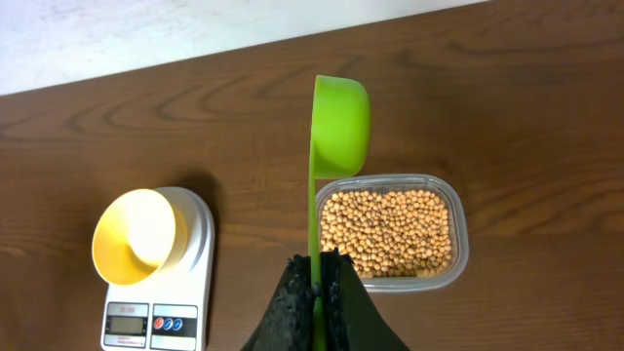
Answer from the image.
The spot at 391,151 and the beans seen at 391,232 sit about 0.128 metres from each other.
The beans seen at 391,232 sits 0.352 metres from the camera.
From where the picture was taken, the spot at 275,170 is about 0.467 metres away.
